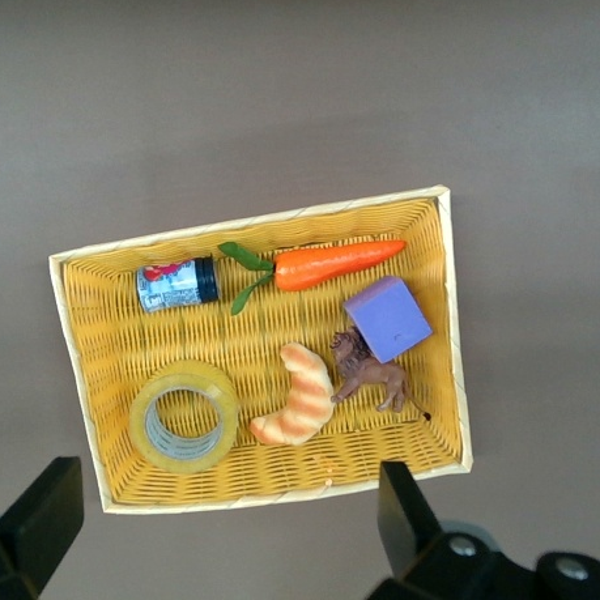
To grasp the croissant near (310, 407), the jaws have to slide right.
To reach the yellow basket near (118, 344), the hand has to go left.
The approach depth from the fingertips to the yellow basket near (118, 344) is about 39.3cm.
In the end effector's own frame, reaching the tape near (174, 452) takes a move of 8.8cm left, 16.4cm down and 37.1cm forward.
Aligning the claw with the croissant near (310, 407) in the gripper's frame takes 5.8cm right and 10.7cm down.
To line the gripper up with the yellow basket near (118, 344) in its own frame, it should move 15.1cm left and 4.8cm down.
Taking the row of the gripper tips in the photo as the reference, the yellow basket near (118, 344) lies above it.
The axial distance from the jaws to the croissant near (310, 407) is 35.8cm.
